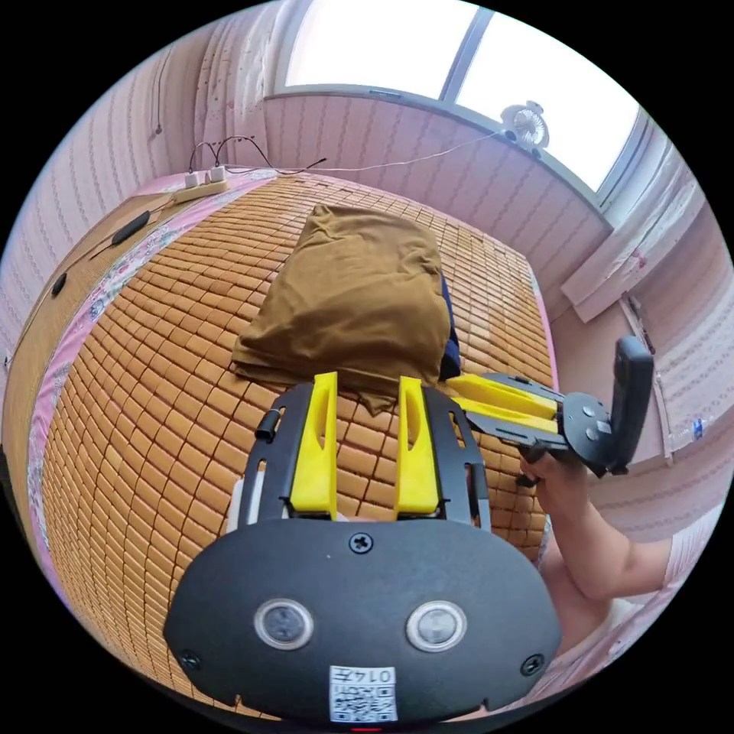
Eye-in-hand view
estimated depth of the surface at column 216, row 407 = 17.4 cm.
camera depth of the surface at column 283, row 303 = 19.3 cm.
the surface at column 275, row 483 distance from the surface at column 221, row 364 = 18.4 cm.
